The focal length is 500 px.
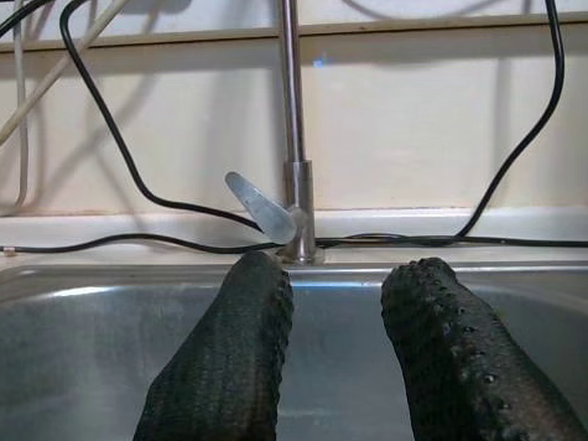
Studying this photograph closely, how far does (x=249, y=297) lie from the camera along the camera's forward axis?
81mm

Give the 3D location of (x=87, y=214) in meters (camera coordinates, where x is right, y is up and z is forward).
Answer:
(-0.219, 0.006, 0.531)

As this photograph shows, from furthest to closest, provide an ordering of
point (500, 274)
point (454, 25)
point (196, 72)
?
point (196, 72)
point (454, 25)
point (500, 274)

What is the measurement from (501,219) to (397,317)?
41.0 cm

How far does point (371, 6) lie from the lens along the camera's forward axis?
1.379ft

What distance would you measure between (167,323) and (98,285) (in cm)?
6.7

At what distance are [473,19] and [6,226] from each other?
0.502 m

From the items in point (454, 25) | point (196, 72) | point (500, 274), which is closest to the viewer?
point (500, 274)

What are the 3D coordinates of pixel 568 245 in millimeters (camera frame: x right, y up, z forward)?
(254, -23, 442)

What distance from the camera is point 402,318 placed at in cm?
8.9

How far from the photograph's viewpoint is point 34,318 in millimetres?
396

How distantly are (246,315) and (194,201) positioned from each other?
1.464 feet

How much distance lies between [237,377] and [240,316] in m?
0.012

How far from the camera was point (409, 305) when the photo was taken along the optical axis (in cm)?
8.5

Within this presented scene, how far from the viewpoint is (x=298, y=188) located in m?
0.428

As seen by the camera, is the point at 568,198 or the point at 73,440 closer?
the point at 73,440

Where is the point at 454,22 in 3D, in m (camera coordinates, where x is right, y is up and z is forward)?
(0.139, 0.169, 0.422)

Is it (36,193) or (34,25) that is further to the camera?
(36,193)

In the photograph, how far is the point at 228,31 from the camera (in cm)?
44.8

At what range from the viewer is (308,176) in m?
0.431

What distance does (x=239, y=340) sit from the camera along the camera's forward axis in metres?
0.069

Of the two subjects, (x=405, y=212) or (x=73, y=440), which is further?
(x=405, y=212)

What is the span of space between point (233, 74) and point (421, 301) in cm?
43.8
